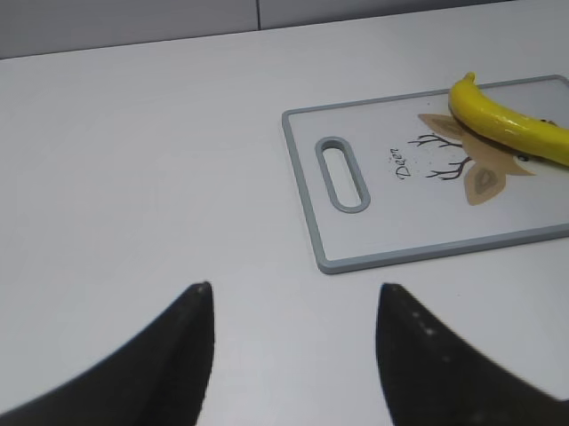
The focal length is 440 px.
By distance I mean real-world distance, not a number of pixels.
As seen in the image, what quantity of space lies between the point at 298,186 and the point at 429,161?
140mm

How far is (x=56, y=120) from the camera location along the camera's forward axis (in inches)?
20.39

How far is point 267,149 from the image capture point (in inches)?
18.83

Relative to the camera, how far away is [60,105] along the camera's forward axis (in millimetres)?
537

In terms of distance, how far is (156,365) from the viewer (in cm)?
7.8

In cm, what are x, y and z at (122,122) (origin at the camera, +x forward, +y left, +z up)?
(51.3, 18.9, 8.8)

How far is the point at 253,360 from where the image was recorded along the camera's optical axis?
0.33 meters

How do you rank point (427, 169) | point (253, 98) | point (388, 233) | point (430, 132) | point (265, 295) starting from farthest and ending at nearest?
1. point (253, 98)
2. point (430, 132)
3. point (427, 169)
4. point (388, 233)
5. point (265, 295)

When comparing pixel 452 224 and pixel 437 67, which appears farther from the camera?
pixel 437 67

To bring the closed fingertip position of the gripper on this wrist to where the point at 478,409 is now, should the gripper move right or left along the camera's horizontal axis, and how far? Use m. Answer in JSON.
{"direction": "right", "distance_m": 0.026}

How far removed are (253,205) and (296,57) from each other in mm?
267

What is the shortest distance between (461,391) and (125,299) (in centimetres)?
34.0

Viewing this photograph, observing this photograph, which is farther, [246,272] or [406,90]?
[406,90]

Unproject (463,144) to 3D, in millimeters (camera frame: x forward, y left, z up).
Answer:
(469, -191, 57)

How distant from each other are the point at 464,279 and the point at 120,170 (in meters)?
0.35

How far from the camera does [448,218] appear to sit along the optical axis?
405mm

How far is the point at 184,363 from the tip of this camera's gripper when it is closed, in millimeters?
36

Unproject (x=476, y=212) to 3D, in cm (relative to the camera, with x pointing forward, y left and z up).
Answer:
(40.9, -17.9, -1.4)

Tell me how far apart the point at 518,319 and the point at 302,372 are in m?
0.17

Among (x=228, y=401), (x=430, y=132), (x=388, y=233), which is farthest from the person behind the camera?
(x=430, y=132)

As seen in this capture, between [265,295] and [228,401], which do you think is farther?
[265,295]

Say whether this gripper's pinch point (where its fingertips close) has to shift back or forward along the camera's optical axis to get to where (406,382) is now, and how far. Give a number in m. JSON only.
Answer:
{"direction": "back", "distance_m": 0.025}

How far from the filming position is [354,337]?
0.34 m

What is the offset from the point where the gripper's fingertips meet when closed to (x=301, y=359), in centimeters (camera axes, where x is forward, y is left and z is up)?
(21.0, -1.0, -8.6)

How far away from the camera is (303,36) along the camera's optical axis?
0.63 meters

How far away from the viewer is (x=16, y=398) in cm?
31.6

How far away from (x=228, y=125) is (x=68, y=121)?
189mm
